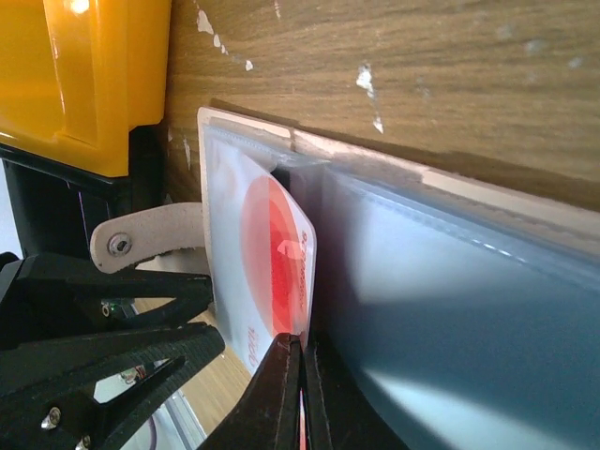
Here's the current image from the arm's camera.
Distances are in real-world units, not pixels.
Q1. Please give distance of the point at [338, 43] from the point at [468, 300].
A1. 5.9 cm

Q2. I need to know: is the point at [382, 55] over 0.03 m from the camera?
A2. yep

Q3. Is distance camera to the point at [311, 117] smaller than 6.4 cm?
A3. nope

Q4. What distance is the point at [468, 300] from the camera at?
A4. 6.3 cm

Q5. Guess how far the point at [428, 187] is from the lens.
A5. 6.7 cm

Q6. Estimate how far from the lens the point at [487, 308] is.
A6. 6.0 cm

